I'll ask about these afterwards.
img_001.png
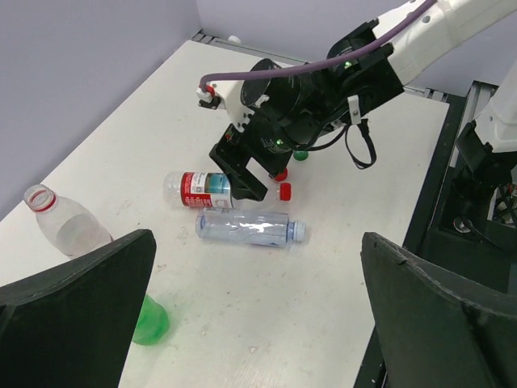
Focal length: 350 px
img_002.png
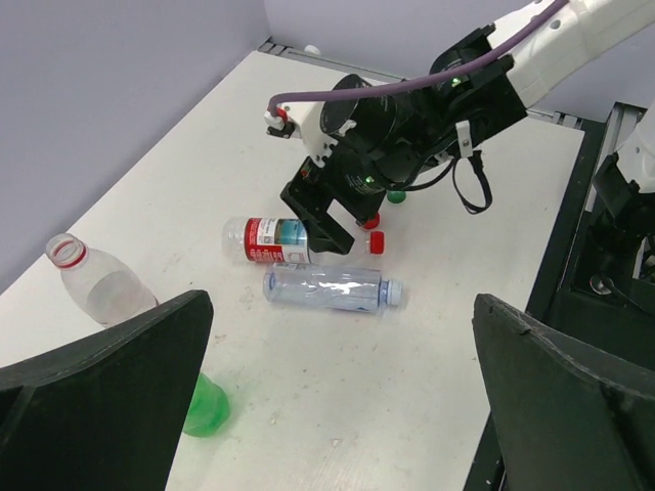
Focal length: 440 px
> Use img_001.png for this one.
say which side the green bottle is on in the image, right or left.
Left.
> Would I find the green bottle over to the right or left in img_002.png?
Left.
